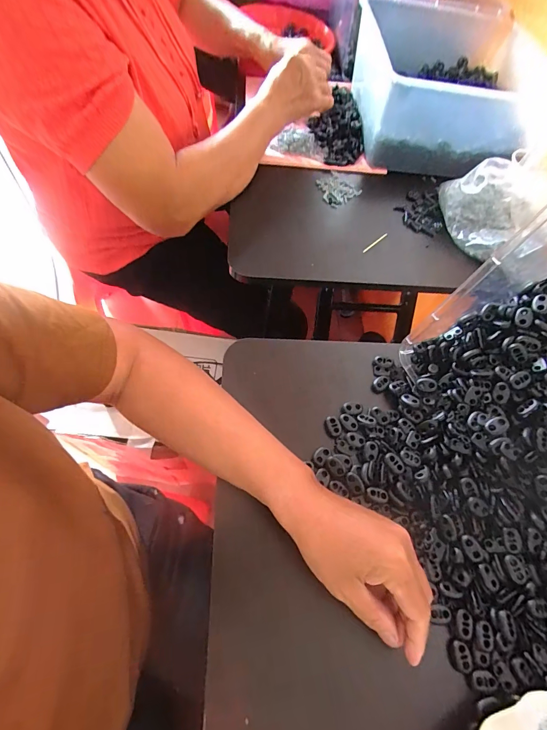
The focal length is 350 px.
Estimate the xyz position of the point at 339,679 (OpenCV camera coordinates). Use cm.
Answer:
(5.5, 25.7, 30.2)

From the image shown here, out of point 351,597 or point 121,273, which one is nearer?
point 351,597

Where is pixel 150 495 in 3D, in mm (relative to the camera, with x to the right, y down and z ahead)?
(-156, 165, 461)

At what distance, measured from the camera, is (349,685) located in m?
0.30

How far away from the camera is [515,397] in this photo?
34.0 cm

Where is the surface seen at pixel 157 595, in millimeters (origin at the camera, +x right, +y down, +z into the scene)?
(-129, 257, 410)

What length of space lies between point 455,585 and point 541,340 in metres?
0.24

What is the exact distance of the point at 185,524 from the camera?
1.524ft

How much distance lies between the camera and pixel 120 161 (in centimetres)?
41.8

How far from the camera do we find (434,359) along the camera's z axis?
38.5 centimetres

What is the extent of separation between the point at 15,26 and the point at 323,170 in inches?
16.33

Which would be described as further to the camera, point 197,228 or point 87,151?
point 197,228

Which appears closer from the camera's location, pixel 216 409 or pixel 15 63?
pixel 216 409

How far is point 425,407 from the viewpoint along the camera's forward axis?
375mm

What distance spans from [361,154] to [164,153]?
1.186ft

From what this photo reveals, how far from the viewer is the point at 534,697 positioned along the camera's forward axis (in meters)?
0.28

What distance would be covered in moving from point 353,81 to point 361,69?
0.085 ft

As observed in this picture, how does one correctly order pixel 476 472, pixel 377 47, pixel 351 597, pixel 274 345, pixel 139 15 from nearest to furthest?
pixel 351 597
pixel 476 472
pixel 274 345
pixel 139 15
pixel 377 47

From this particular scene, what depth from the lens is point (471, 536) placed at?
32.2 cm

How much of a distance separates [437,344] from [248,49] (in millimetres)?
680

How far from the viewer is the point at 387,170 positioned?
1.927ft

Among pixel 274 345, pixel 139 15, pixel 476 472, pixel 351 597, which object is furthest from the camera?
pixel 139 15

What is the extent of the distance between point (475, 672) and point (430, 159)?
66.0cm
